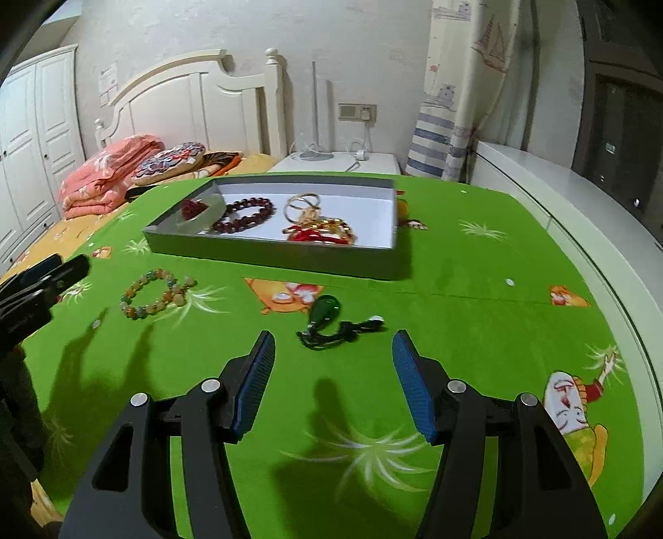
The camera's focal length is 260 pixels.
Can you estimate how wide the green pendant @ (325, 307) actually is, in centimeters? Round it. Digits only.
2

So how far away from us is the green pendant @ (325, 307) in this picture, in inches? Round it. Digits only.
8

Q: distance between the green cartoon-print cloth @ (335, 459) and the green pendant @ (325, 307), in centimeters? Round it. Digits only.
11

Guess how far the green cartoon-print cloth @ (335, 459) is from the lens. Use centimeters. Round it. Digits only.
11

